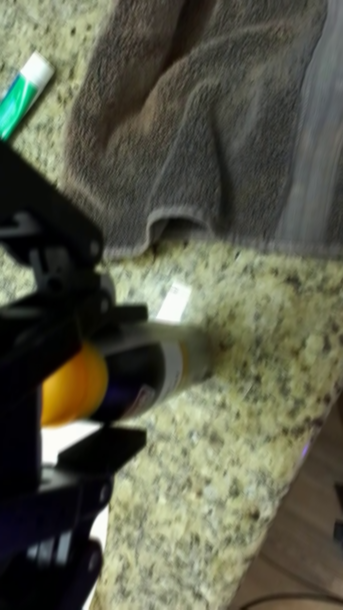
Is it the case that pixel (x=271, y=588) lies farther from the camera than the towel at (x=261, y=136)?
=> yes
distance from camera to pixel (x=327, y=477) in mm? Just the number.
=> 1111
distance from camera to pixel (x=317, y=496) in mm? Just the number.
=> 1116
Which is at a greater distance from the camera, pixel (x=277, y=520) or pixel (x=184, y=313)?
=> pixel (x=277, y=520)
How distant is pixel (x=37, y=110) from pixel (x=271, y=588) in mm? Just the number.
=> 1367
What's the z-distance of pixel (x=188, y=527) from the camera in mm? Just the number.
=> 297
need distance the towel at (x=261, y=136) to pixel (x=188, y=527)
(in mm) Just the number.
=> 305
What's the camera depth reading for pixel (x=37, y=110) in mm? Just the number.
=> 375
